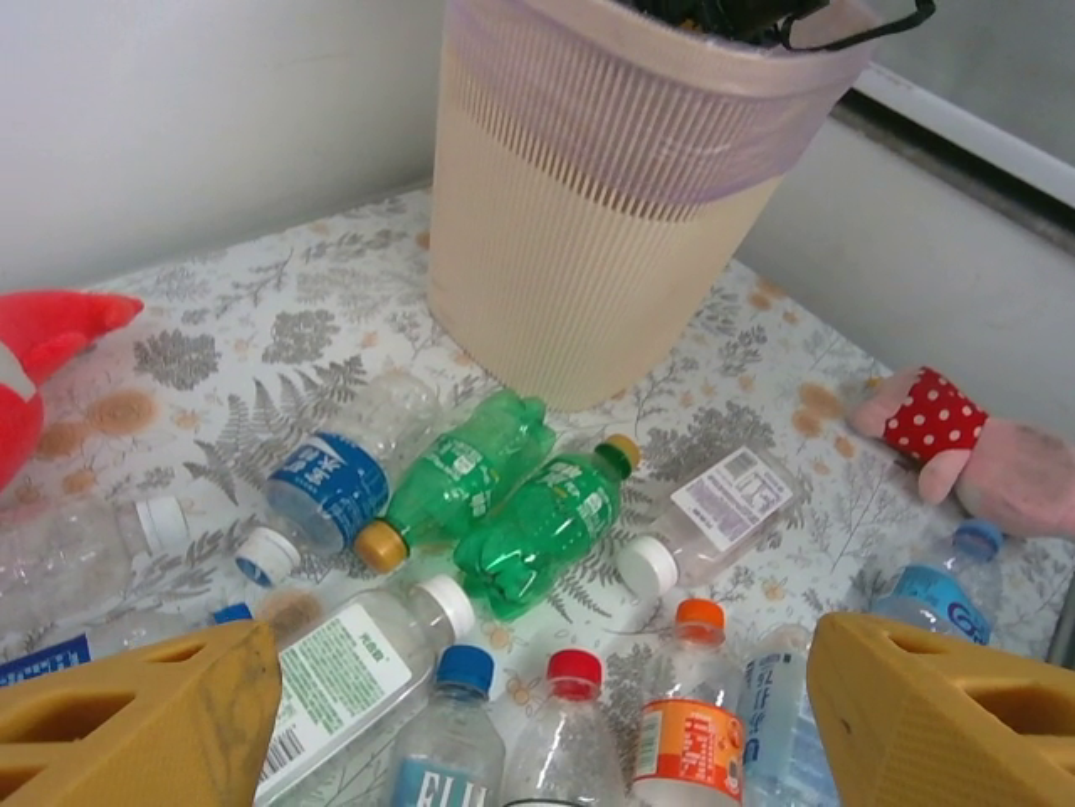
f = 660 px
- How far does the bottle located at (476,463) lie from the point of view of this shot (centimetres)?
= 42.0
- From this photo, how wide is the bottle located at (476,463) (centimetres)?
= 5.5
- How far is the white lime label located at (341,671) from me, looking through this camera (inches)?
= 13.4
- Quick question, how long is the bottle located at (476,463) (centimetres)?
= 16.3
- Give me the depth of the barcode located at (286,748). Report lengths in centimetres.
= 31.0
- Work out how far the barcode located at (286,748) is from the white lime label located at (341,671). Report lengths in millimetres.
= 43
